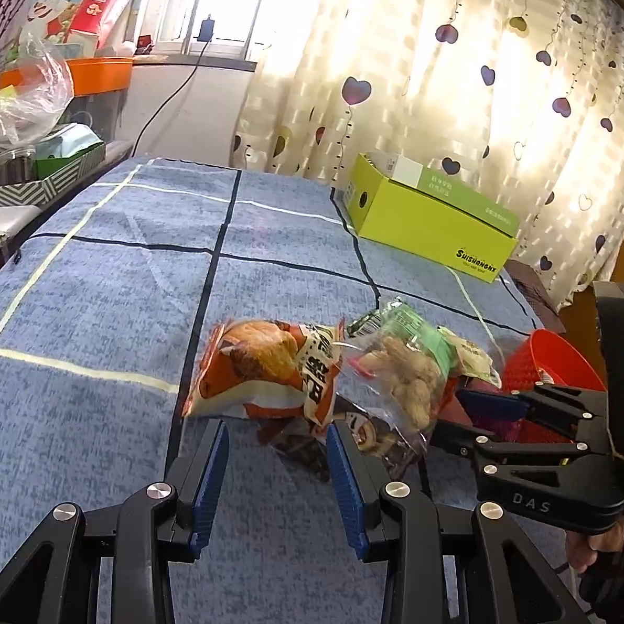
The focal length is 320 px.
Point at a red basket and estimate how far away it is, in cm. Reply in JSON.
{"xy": [545, 351], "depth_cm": 30.8}
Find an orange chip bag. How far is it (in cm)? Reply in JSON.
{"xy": [260, 370], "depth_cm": 16.7}
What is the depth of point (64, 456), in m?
0.15
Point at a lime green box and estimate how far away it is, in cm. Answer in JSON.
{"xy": [402, 204], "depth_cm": 38.1}
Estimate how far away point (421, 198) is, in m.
0.37
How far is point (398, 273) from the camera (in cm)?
37.1
